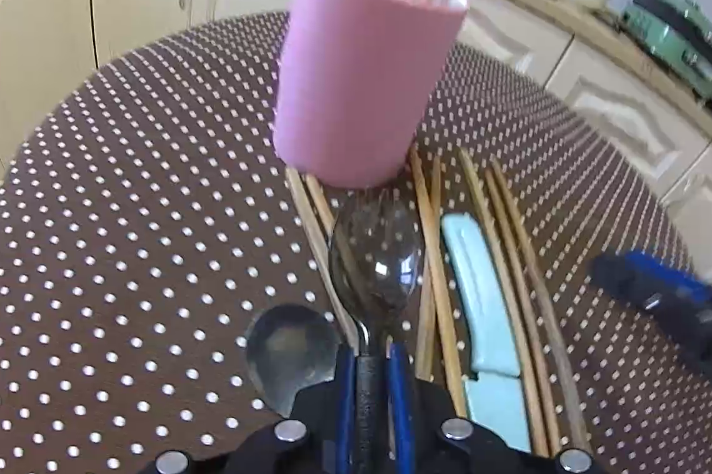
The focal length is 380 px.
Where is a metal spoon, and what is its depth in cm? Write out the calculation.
Position in the image: (290, 341)
Opposite edges: (254, 383), (325, 319)
Size in pixels = √((325 - 254)² + (383 - 319)²) = 96 px
True size ≈ 3.6 cm
Depth = focal length · true size / size in pixels = 380 · 3.6 / 96 = 14.2 cm
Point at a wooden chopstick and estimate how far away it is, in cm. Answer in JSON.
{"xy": [571, 400], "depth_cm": 17.0}
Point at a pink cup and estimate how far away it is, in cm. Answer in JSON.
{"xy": [366, 47], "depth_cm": 14.2}
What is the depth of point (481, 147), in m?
0.280
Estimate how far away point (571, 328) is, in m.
0.199
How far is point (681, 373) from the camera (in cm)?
20.2
